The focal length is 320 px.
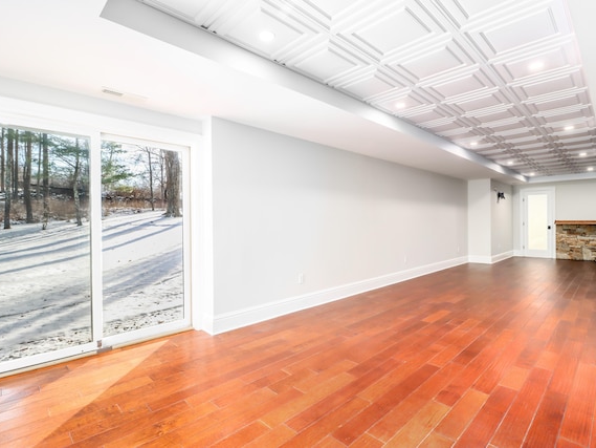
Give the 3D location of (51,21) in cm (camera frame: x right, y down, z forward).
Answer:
(-135, -111, 179)

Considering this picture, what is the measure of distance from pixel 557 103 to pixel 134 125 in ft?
14.8

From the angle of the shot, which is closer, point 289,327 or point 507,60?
point 507,60

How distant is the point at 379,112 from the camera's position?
3699mm

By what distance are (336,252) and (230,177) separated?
2036mm

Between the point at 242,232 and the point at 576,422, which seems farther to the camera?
the point at 242,232

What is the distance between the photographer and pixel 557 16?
207 centimetres

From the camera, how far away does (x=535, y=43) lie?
2372mm

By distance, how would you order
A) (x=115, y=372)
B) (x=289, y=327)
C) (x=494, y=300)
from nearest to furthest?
(x=115, y=372) → (x=289, y=327) → (x=494, y=300)

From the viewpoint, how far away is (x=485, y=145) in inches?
216

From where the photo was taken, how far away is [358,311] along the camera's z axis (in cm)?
415

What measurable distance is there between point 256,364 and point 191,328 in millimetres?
1216

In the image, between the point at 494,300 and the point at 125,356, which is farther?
the point at 494,300

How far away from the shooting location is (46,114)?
266cm

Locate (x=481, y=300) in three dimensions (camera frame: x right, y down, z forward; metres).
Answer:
(2.65, 1.10, 4.60)

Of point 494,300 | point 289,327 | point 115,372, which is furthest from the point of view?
point 494,300

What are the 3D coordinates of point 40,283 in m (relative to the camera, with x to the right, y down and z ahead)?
(-2.19, 0.51, 2.77)

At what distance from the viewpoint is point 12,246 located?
2.64m

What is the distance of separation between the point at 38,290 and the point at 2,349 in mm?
491

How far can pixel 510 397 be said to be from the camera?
83.0 inches

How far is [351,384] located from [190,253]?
219 cm

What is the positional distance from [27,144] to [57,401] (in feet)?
6.62

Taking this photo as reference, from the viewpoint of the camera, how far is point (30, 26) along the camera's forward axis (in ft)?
6.03
